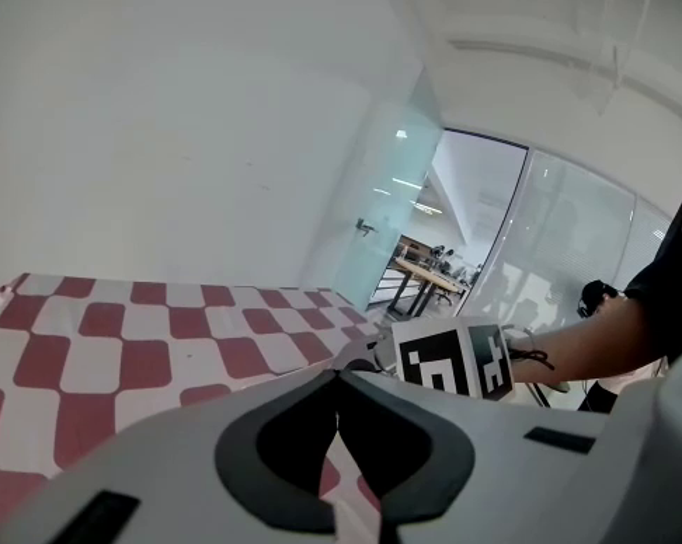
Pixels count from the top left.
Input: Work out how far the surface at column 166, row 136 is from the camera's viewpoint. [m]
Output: 0.564 m
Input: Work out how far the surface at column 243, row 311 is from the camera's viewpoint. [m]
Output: 0.404 m
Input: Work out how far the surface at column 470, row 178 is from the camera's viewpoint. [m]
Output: 2.388 m
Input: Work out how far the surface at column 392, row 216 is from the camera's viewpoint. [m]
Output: 1.907 m
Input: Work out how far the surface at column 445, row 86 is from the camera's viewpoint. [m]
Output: 1.517 m
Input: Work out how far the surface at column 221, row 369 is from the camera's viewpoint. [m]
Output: 0.256 m
